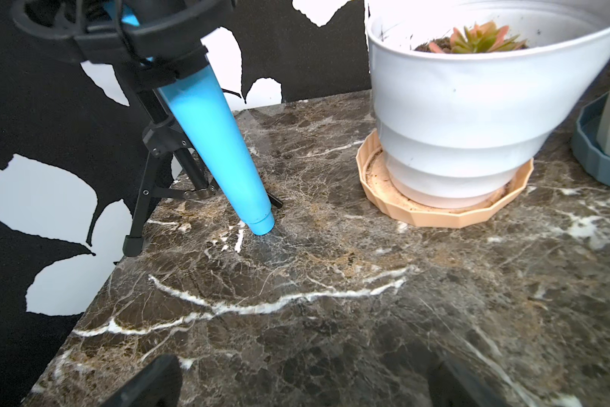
* **the small succulent at (484, 38) depth (from camera) (centimeters):** 15.9
* **planar fingertip move to the small succulent at (484, 38) (centimeters; positive means right and up):** (11.4, 11.1)
